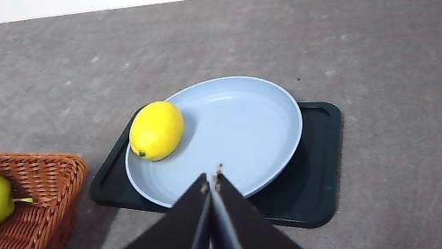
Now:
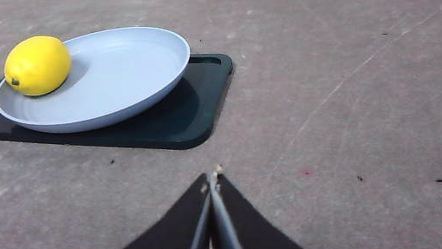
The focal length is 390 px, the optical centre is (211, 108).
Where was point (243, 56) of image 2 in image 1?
[350, 102]
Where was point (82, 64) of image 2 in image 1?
[190, 117]
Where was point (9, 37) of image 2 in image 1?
[110, 78]
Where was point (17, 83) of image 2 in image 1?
[144, 154]
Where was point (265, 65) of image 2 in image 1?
[376, 114]
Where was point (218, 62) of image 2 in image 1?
[326, 114]
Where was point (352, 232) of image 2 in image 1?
out of view
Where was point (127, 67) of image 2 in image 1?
[235, 122]
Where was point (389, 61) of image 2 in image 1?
out of view
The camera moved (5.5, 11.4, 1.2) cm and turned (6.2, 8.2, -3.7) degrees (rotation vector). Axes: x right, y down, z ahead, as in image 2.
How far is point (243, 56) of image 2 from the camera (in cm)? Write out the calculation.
Match in image 1: (350, 102)
Lens distortion: small
With the camera's turn undone = (350, 102) rotated by (-6.2, -8.2, 3.7) degrees = (289, 151)
Disparity in y = 151 − 56 = 95 px
Pixels from centre = 151 − 108 = 43 px
Depth = (focal length × move down − pixels from centre × move ahead) / disparity = (390 × 11.4 − 43 × 1.2) / 95 = (4446 − 51.6) / 95 = 4394.4 / 95 = 46.3 cm
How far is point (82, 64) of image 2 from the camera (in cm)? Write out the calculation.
Match in image 1: (190, 117)
Lens distortion: small
With the camera's turn undone = (190, 117) rotated by (-6.2, -8.2, 3.7) degrees = (131, 157)
Disparity in y = 157 − 64 = 93 px
Pixels from centre = 157 − 108 = 49 px
Depth = (focal length × move down − pixels from centre × move ahead) / disparity = (390 × 11.4 − 49 × 1.2) / 93 = (4446 − 58.8) / 93 = 4387.2 / 93 = 47.2 cm
